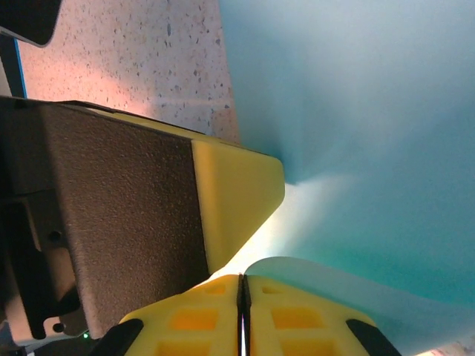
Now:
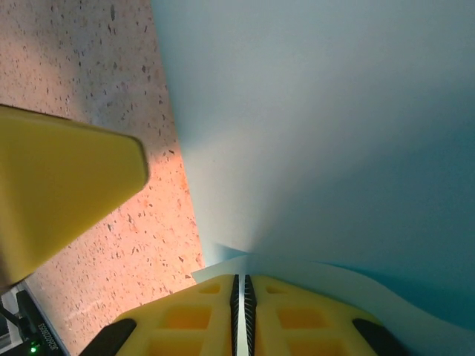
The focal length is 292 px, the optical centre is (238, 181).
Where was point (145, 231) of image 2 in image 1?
hidden
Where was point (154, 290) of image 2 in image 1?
hidden
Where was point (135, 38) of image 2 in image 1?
[188, 48]
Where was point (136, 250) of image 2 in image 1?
hidden
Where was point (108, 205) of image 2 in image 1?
moved
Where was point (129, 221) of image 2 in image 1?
hidden
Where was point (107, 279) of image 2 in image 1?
hidden
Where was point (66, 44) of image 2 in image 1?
[126, 59]
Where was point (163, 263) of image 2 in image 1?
hidden
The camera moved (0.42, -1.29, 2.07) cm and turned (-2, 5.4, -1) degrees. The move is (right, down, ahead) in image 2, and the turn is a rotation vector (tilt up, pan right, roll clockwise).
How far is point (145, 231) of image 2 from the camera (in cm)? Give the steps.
In image 1: hidden, so can't triangulate
Estimated depth ≈ 13.3 cm
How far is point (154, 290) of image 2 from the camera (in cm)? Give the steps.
In image 1: hidden, so can't triangulate
Estimated depth ≈ 14.0 cm
